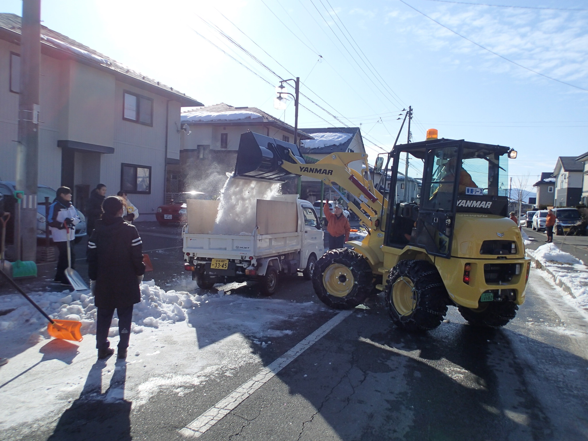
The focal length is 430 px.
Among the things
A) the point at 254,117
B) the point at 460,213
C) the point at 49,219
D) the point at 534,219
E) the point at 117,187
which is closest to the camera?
the point at 460,213

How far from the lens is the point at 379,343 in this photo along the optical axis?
5.54 meters

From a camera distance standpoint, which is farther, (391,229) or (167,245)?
(167,245)

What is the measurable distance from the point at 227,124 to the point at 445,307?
23061 millimetres

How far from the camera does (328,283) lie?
7.36 m

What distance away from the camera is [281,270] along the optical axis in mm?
8578

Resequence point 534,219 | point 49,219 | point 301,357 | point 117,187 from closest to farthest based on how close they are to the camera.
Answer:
point 301,357, point 49,219, point 117,187, point 534,219

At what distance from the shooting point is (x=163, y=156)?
68.7ft

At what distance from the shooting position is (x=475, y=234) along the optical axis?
5.43 meters

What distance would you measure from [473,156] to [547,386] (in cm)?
314

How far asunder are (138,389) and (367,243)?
461 centimetres

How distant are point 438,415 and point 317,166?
514 centimetres

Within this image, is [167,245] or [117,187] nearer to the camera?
[167,245]

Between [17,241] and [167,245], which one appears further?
[167,245]

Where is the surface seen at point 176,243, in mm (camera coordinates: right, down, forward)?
(-3984, 785, 14508)

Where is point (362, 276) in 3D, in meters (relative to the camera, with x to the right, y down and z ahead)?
(1.11, 0.92, 6.96)

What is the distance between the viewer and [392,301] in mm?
6176

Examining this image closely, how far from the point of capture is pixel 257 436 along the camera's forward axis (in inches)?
129

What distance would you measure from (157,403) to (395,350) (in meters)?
2.93

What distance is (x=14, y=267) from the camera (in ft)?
25.4

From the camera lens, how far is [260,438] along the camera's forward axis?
324 centimetres

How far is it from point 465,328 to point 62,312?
574 centimetres

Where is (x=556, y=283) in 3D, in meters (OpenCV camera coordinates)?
(6.56, 1.57, 10.68)
